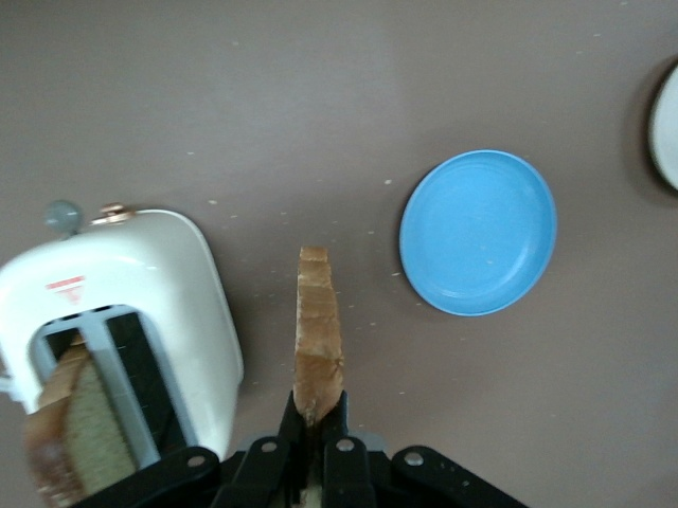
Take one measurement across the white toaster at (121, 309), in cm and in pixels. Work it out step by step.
True size ≈ 19.6 cm
Opposite edges: (121, 205), (121, 425)
Apparent size = 425 - 205 = 220 px
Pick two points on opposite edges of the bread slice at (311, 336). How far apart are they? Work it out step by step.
True size ≈ 1.6 cm
Opposite edges: (296, 336), (340, 336)
Apparent size = 340 - 296 = 44 px
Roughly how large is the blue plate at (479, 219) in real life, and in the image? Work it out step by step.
True size ≈ 19.9 cm
Opposite edges: (478, 150), (478, 314)
Apparent size = 314 - 150 = 164 px
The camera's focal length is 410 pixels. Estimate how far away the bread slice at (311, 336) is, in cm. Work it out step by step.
Distance from the camera = focal length · true size / apparent size = 410 · 1.6 / 44 = 14.9 cm
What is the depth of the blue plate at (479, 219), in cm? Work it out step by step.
Distance from the camera = focal length · true size / apparent size = 410 · 19.9 / 164 = 49.7 cm
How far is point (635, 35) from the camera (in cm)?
49.4
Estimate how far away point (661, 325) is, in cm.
59.6
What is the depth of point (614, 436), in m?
0.623
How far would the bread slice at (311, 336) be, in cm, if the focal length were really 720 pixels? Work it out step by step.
Distance from the camera = focal length · true size / apparent size = 720 · 1.6 / 44 = 26.2 cm
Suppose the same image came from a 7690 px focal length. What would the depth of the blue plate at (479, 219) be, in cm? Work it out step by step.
Distance from the camera = focal length · true size / apparent size = 7690 · 19.9 / 164 = 933.1 cm
